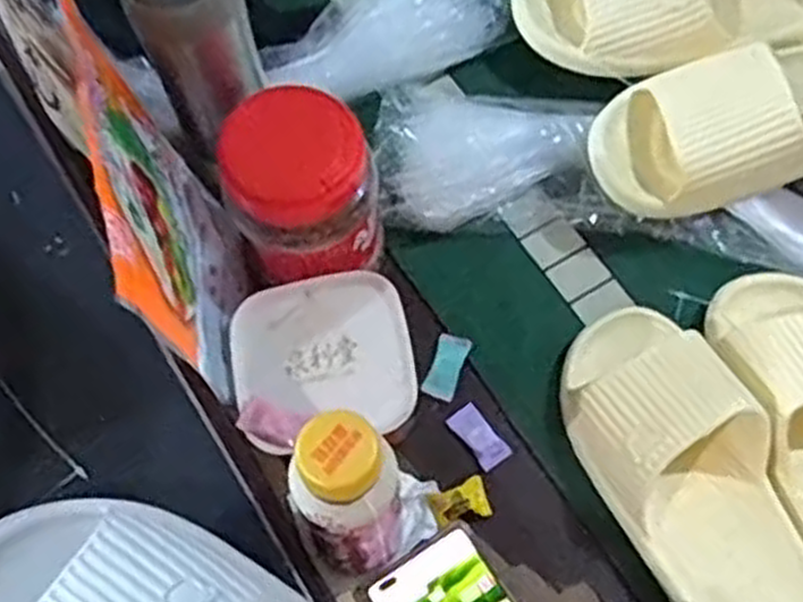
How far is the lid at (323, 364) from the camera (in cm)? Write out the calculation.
Opposite edges: (230, 362), (415, 362)
Actual size ≈ 11.6 cm
Size in pixels = 415 − 230 = 185 px
Focal length ≈ 900 px
Depth = focal length × actual size ÷ size in pixels = 900 × 11.6 ÷ 185 = 56.4 cm
